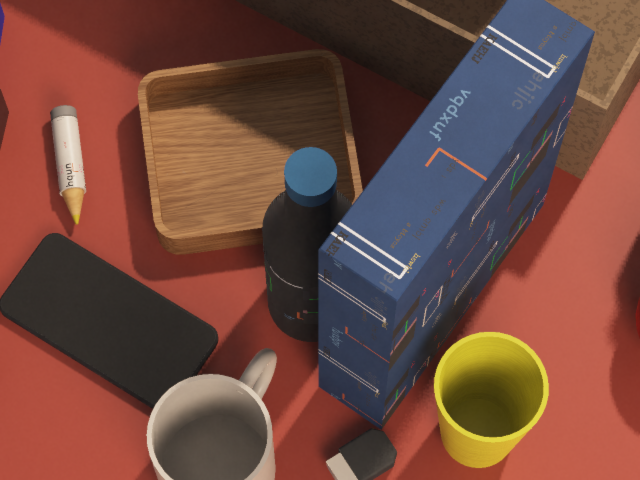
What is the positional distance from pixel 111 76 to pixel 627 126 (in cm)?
36.5

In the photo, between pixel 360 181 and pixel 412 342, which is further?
pixel 360 181

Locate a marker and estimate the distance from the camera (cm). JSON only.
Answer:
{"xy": [68, 158], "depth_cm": 134.3}

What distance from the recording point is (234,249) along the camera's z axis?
1.340 metres

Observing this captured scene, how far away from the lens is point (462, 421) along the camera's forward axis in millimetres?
1294

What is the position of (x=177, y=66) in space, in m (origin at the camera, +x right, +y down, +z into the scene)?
(-0.101, -0.123, 1.388)

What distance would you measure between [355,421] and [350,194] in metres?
0.160

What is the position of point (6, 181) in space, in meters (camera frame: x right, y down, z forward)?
(-0.217, -0.041, 1.357)

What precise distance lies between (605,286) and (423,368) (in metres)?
0.140

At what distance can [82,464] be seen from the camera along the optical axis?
128.8 centimetres

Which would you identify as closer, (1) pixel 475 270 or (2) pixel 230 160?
(1) pixel 475 270

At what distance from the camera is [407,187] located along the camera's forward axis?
1064mm

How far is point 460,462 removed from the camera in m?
1.285

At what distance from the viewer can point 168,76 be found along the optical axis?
1352 mm

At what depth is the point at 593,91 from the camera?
54.24 inches

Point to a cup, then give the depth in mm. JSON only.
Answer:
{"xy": [488, 396], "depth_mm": 1293}

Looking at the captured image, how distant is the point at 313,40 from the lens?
1.394 meters

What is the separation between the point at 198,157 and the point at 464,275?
24.2 centimetres

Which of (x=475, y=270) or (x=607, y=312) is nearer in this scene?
(x=475, y=270)
